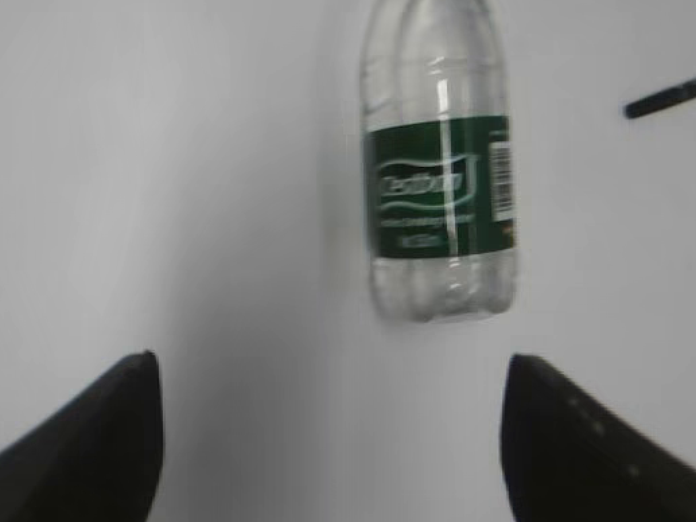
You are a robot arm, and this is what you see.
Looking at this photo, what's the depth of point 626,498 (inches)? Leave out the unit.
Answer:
3.1
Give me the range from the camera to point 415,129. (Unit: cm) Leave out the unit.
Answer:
25.2
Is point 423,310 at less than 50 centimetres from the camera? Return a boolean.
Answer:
True
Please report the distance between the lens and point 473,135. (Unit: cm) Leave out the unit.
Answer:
25.3
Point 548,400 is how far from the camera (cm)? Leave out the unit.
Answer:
10.1
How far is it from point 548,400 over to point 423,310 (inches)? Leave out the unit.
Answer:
6.9
